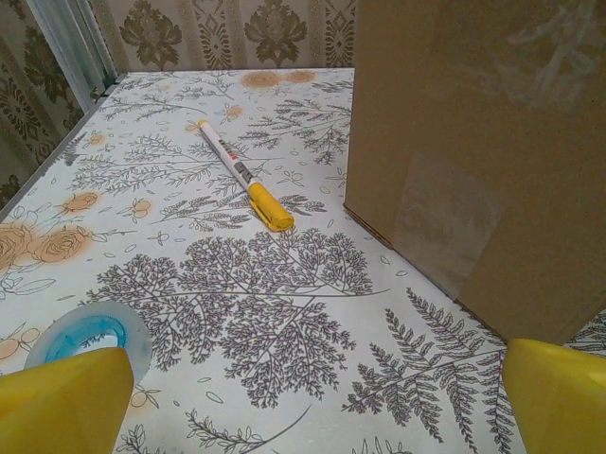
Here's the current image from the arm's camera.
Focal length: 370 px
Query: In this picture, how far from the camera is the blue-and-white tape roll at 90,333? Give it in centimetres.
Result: Looking through the camera, the blue-and-white tape roll at 90,333 is about 17.1 cm away.
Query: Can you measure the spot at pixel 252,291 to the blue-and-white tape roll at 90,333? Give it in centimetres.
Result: Between the spot at pixel 252,291 and the blue-and-white tape roll at 90,333, the distance is 7.8 cm.
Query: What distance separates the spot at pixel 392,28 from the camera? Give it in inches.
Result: From the viewpoint of this photo, the spot at pixel 392,28 is 5.5 in away.
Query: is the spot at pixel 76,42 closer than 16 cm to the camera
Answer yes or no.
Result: no
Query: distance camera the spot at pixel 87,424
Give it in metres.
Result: The spot at pixel 87,424 lies at roughly 0.078 m from the camera.
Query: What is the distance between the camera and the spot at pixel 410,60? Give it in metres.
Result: The spot at pixel 410,60 sits 0.140 m from the camera.
